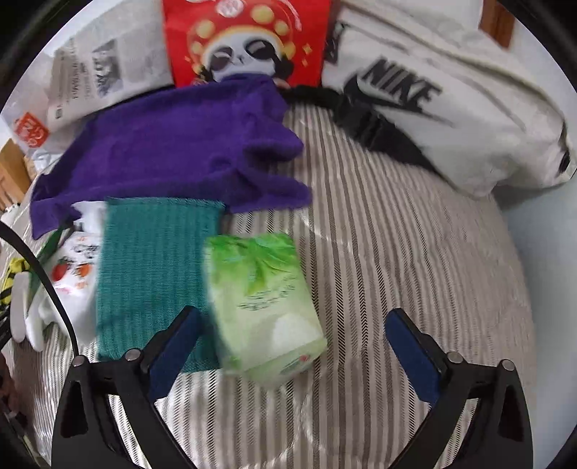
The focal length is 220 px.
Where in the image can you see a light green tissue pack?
(260, 303)

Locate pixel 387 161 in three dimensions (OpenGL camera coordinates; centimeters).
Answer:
(11.0, 9.8, -23.1)

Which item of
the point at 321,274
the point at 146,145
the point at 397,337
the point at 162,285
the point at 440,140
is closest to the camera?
the point at 397,337

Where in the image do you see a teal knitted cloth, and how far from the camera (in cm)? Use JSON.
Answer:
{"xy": [152, 267], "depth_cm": 11.8}

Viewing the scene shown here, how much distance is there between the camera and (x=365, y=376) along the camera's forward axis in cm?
12.8

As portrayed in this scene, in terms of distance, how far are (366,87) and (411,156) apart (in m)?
0.10

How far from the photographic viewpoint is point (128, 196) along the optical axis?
0.495 feet

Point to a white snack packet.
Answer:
(72, 274)

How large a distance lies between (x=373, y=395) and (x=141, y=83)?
0.48 m

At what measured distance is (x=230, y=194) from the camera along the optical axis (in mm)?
163

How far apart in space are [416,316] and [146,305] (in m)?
0.19

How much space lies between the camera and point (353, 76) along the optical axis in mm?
212

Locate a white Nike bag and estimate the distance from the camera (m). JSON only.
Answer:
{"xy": [444, 97], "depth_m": 0.154}

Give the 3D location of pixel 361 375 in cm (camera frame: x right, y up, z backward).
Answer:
(4.7, -8.9, -12.8)

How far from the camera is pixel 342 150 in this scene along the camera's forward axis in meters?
0.23

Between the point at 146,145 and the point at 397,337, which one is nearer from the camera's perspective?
the point at 397,337

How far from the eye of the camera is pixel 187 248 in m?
0.13

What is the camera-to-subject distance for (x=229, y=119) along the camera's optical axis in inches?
9.08

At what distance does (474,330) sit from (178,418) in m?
0.25

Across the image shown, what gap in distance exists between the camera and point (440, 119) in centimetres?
17.2
